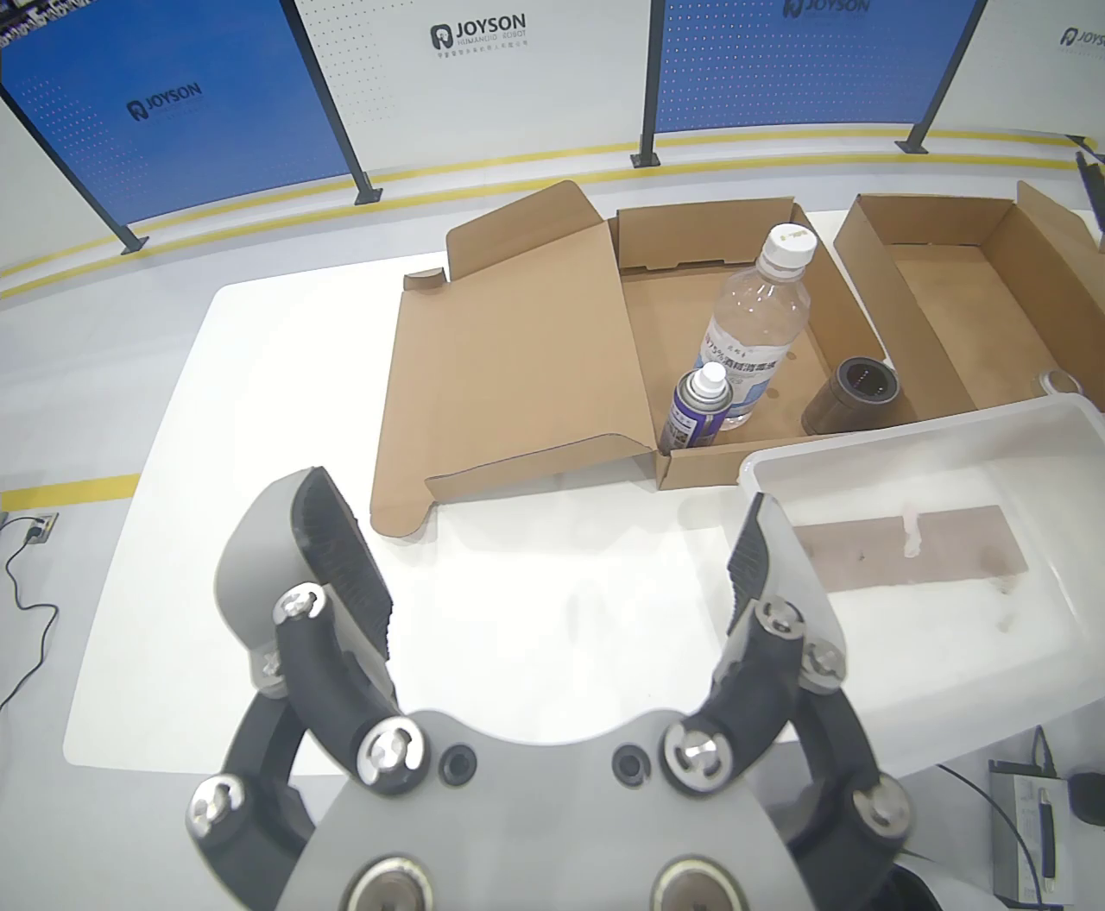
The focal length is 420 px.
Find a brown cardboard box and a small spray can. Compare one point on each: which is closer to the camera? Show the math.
Brown cardboard box: at (980, 295), depth ≈ 45.4 cm
Small spray can: at (704, 393), depth ≈ 30.3 cm
Compare the depths: 30.3 < 45.4
Answer: small spray can
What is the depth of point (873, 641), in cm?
31.0
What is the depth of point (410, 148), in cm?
204.8
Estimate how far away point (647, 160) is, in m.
2.070
